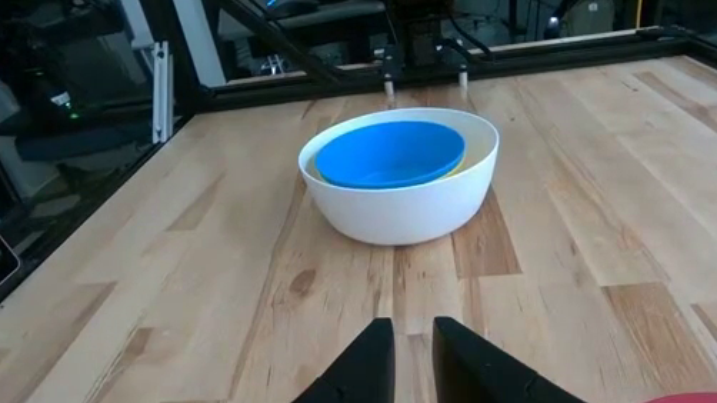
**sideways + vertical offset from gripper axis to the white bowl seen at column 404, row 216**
13 mm to the right; 32 mm down

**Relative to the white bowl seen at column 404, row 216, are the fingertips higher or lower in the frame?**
lower

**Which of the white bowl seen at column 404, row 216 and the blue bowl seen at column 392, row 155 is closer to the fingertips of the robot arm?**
the white bowl

